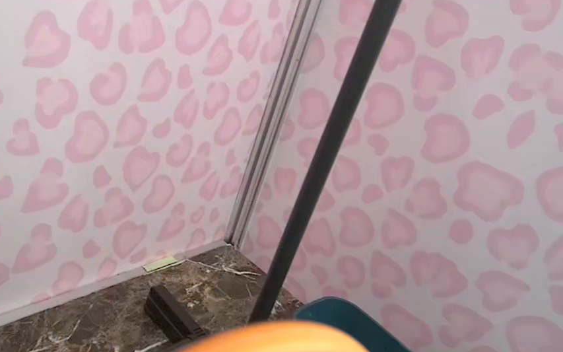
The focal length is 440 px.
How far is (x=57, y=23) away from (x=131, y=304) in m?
0.41

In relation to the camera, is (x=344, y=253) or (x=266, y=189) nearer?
(x=344, y=253)

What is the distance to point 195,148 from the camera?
786mm

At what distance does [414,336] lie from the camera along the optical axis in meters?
0.83

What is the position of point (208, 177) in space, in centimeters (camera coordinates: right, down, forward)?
(-14.6, 0.4, 85.3)

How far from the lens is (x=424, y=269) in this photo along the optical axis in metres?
0.81

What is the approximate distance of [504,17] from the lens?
70.3cm

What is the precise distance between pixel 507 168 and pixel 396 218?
0.586 ft

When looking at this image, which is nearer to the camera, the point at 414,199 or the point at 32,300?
the point at 32,300

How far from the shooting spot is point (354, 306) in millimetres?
798

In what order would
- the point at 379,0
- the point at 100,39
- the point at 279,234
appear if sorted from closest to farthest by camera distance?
the point at 379,0
the point at 100,39
the point at 279,234

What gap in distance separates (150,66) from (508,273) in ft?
1.98

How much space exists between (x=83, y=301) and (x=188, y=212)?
26.8cm

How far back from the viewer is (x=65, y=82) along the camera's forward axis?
1.736 feet

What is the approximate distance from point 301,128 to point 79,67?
1.536ft

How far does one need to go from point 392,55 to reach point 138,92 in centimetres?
42.0

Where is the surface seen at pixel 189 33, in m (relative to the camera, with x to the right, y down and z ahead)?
(-0.142, -0.198, 0.662)

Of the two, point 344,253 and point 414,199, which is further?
point 344,253

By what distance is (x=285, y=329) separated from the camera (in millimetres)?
70

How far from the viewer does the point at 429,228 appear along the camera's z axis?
794mm

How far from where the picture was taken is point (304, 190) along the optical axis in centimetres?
49.2

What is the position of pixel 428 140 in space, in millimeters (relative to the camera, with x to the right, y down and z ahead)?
(224, -50, 778)

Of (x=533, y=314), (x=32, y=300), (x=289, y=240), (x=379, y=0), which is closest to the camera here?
(x=379, y=0)
